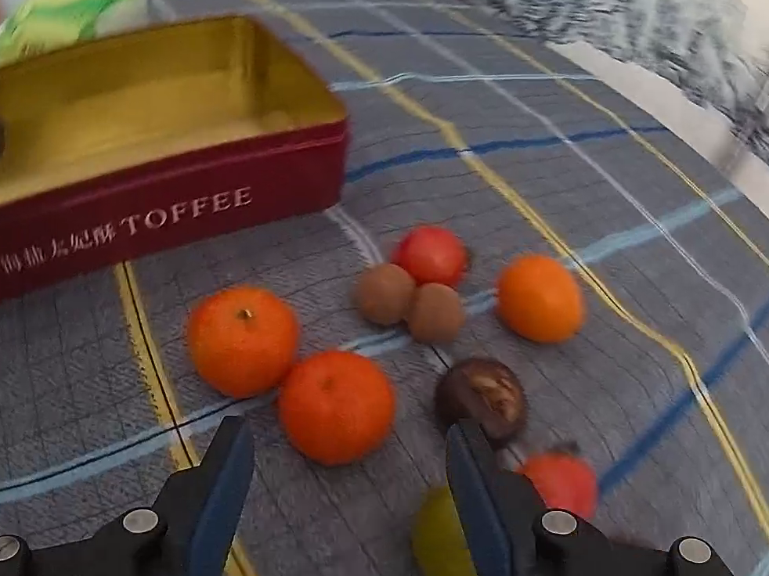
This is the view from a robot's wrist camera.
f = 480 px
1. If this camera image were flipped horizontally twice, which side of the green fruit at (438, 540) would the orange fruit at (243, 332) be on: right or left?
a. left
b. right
a
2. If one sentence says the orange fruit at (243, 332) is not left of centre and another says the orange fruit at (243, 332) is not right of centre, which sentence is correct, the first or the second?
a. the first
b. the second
b
